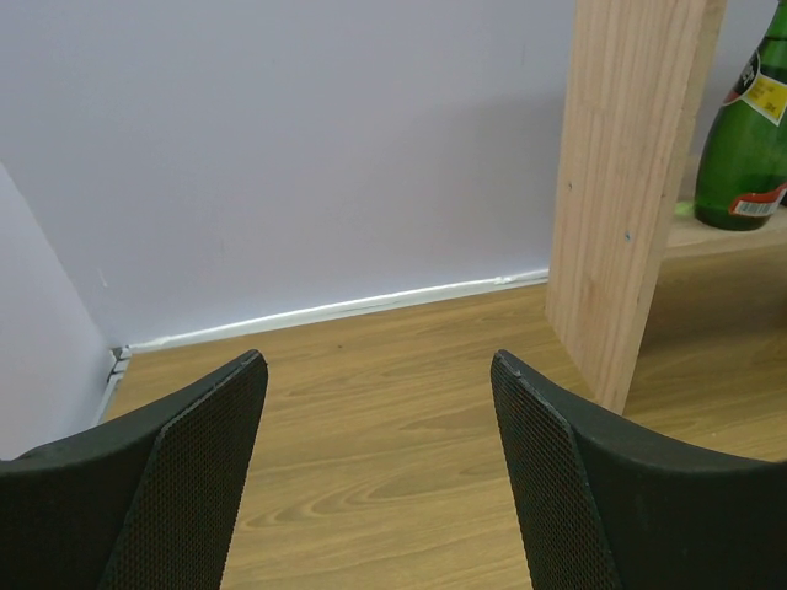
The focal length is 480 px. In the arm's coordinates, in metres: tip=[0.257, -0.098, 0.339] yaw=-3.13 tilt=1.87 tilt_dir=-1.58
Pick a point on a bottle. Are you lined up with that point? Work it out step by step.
Bottle: pixel (742, 177)
Spot straight below the gripper: below the picture
Gap right in the picture ≈ 0.285 m
Gap up in the picture ≈ 0.269 m
Picture right, in the arm's axes = (cos(yaw), sin(yaw)) = (cos(-3.13), sin(-3.13)) = (-1.000, -0.012)
Picture up, in the arm's axes = (-sin(yaw), cos(yaw)) = (0.012, -1.000)
Move = gap right * picture right + gap up * picture up = 0.285 * (-1.000, -0.012) + 0.269 * (0.012, -1.000) = (-0.282, -0.272) m
Target = tip + move = (0.257, -0.098) + (-0.282, -0.272) = (-0.025, -0.370) m
Length of the move = sqrt((-0.282)^2 + (-0.272)^2) = 0.392 m
Lined up (within 0.02 m)? 0.392 >= 0.02, so no
